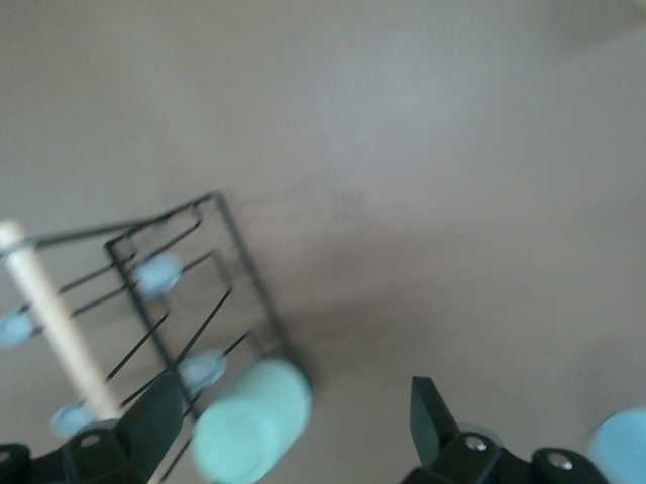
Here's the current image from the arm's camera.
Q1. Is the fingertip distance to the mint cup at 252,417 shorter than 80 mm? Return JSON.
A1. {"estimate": false}

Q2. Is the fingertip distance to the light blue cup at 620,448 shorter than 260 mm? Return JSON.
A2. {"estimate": false}

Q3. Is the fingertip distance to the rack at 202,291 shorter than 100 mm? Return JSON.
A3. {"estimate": false}

